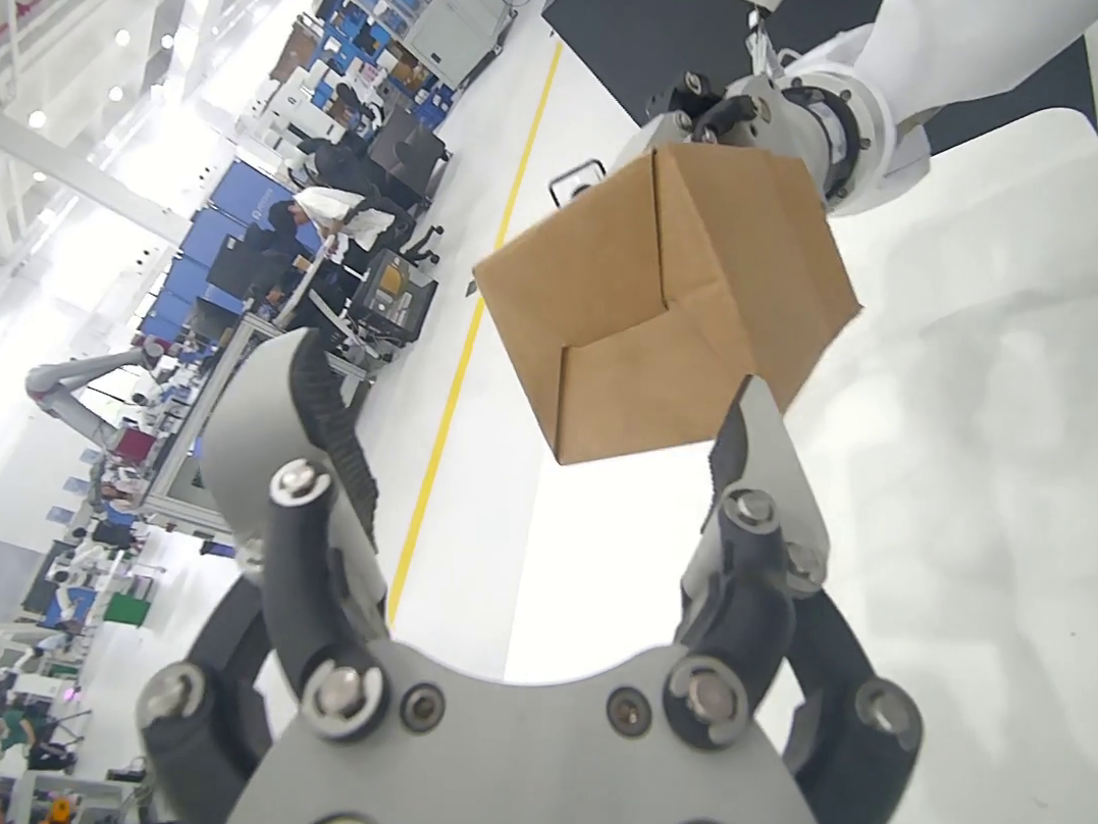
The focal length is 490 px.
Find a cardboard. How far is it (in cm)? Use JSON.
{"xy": [698, 271], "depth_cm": 13.2}
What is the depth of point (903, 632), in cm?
31.6
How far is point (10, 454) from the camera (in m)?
4.852
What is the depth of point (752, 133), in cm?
19.6
